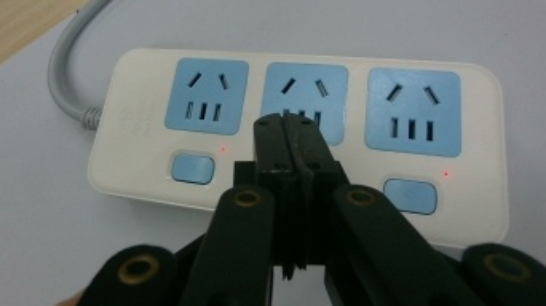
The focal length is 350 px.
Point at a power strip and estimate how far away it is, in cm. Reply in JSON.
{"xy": [407, 113], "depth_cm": 13.2}
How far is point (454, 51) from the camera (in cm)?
16.6
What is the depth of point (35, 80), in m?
0.210
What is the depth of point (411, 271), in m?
0.052
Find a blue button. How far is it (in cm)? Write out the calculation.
Pixel: (412, 193)
Edge pixels: (408, 210), (412, 180)
Apparent size = sqrt((412 - 408)^2 + (210 - 180)^2) = 30 px
Physical size: about 1.1 cm
Depth = focal length * physical size / apparent size = 350 * 1.1 / 30 = 12.8 cm
